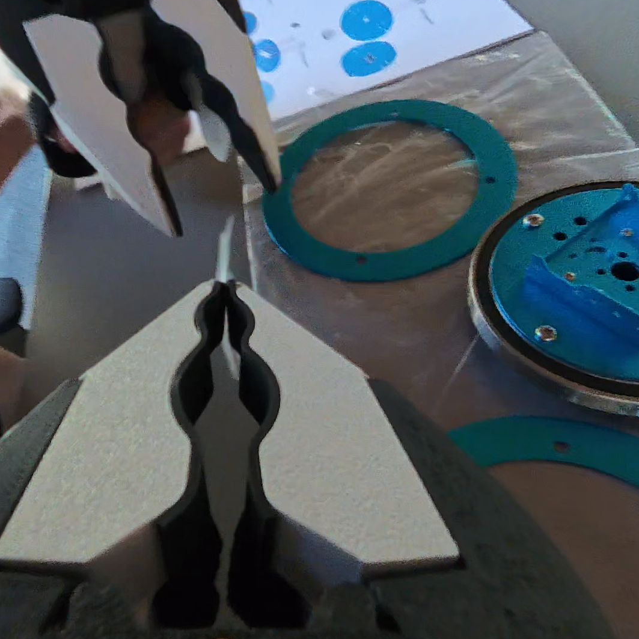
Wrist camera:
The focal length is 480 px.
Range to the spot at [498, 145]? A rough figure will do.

Estimated at 257mm.

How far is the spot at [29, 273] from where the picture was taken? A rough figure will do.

Close to 1364mm.

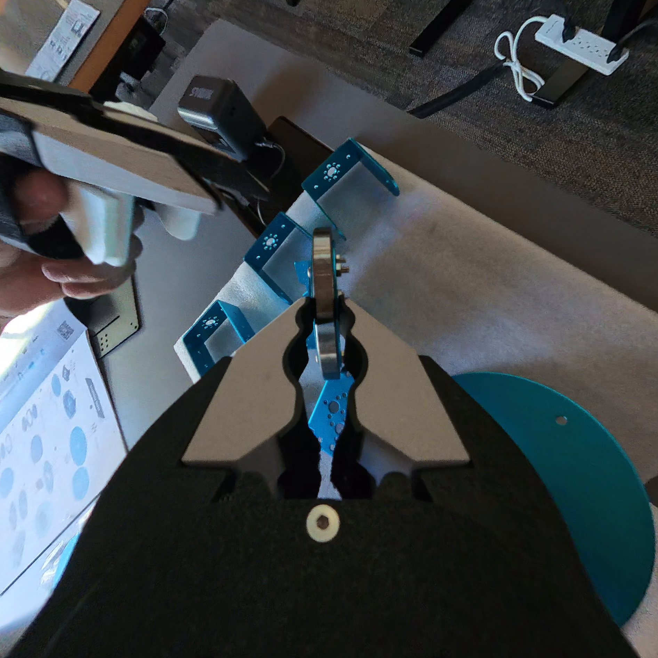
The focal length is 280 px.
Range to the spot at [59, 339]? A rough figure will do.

Estimated at 398mm.

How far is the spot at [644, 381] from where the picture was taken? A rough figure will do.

Close to 150mm.

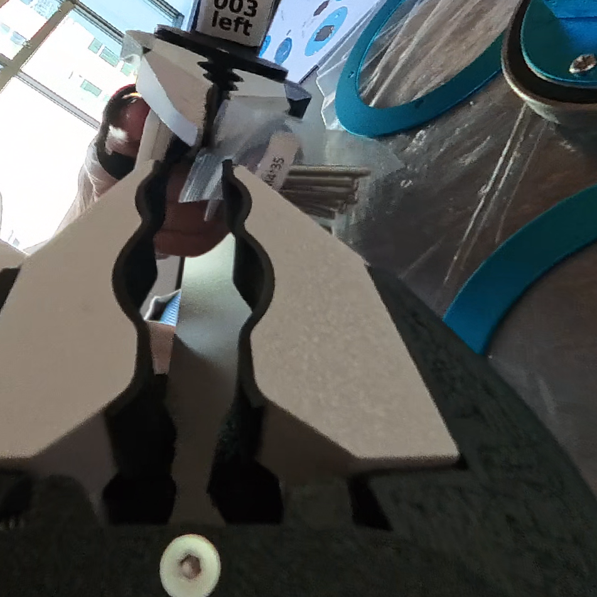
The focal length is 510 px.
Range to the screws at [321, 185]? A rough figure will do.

Estimated at 188mm.

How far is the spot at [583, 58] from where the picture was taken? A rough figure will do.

Close to 140mm.

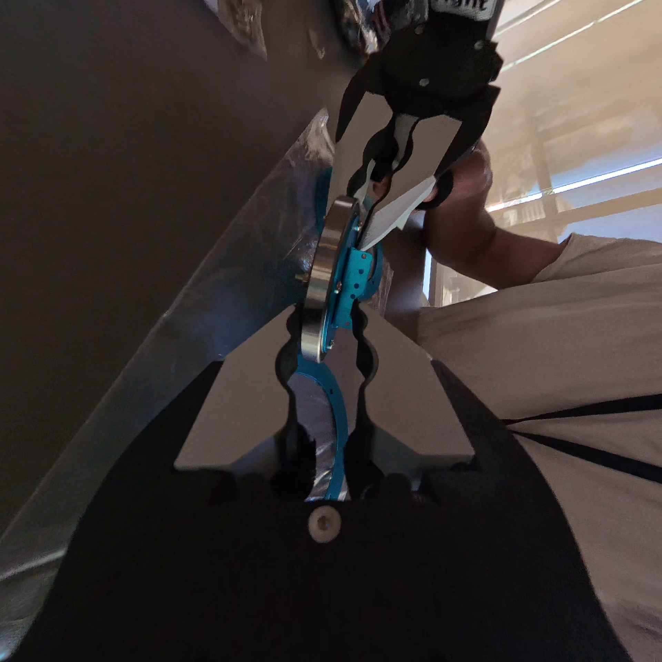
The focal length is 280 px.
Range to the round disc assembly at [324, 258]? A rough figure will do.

Estimated at 121mm.

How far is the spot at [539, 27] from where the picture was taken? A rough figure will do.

Close to 3327mm.

